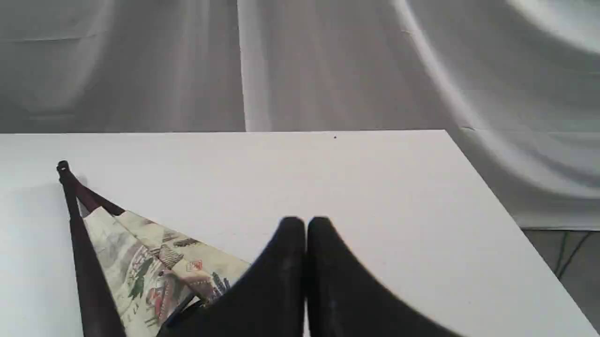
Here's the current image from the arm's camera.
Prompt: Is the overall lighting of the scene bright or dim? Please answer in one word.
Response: Bright

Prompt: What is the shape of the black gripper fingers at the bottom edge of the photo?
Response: They are narrow at the tips and widen towards the bottom of the photo.

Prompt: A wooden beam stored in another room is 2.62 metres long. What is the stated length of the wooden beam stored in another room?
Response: 2.62 metres

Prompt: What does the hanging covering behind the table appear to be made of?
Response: Fabric

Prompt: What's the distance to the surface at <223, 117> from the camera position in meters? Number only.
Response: 1.48

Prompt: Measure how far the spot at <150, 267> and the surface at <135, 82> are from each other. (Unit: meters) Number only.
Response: 1.21

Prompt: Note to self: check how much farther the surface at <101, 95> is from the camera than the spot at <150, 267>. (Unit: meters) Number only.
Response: 1.12

